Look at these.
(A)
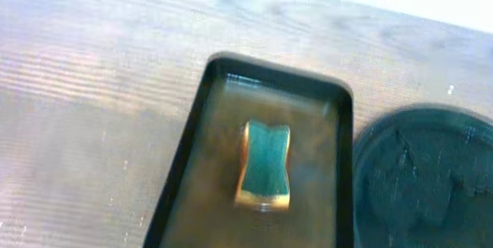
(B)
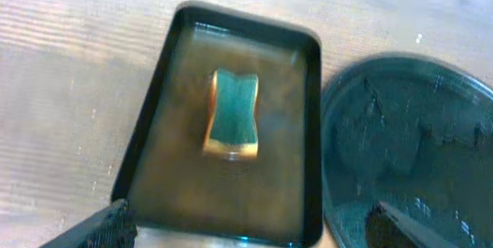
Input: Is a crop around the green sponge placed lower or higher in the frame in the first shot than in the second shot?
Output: Lower
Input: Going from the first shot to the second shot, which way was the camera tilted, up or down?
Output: Down
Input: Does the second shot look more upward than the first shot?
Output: No
